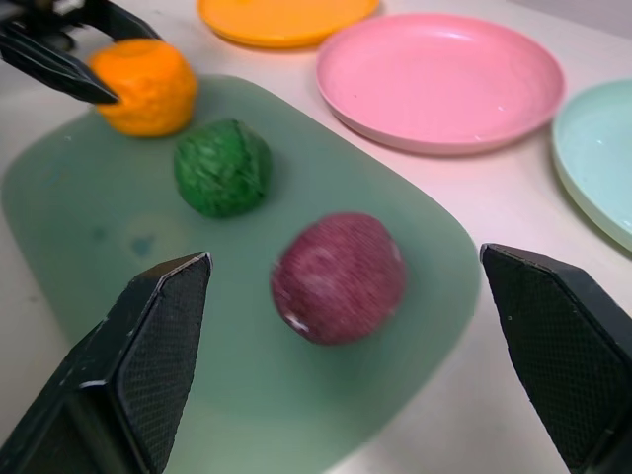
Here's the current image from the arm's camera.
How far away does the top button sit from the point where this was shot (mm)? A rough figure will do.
No top button visible
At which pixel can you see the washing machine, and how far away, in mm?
Can't see any washing machine
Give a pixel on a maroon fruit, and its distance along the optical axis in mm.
(338, 278), 161 millimetres
